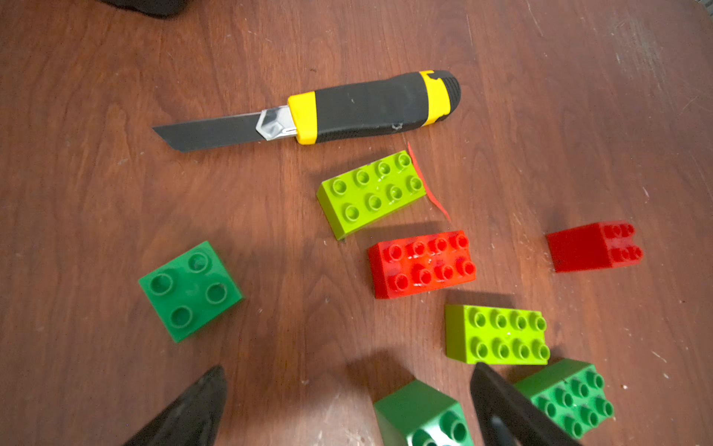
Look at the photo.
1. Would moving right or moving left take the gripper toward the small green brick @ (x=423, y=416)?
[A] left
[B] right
[B] right
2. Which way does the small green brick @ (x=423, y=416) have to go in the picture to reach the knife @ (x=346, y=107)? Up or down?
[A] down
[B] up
[B] up
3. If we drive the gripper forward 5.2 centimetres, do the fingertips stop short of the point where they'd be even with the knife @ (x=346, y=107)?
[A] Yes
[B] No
[A] Yes
